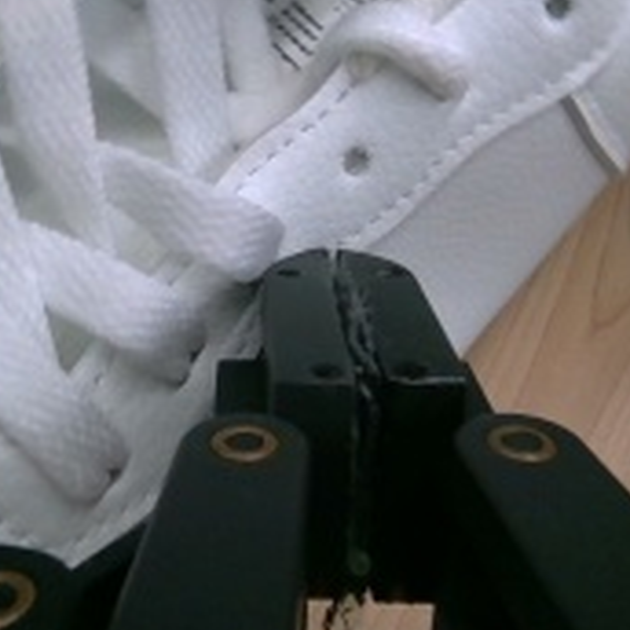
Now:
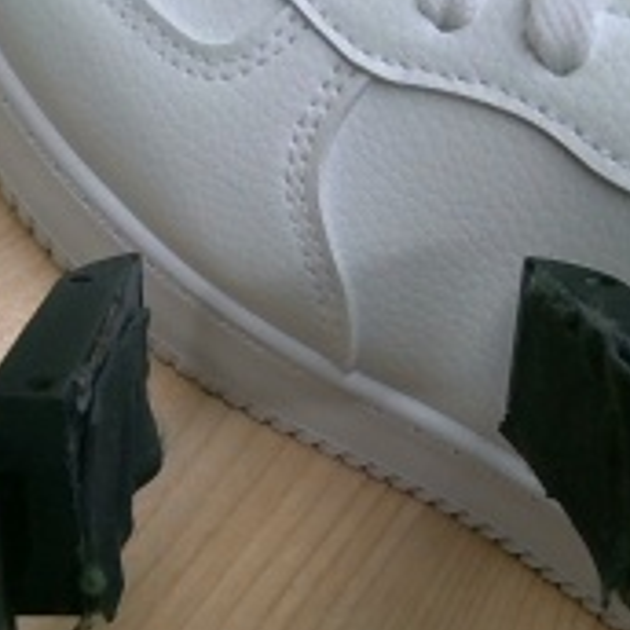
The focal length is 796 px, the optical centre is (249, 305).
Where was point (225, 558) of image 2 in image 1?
out of view
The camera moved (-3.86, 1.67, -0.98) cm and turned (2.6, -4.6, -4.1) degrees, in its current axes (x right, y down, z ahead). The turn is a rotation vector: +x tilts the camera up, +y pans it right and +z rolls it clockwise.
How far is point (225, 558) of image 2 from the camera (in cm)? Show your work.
Match in image 1: out of view, so can't triangulate
Estimated depth ≈ 14.1 cm
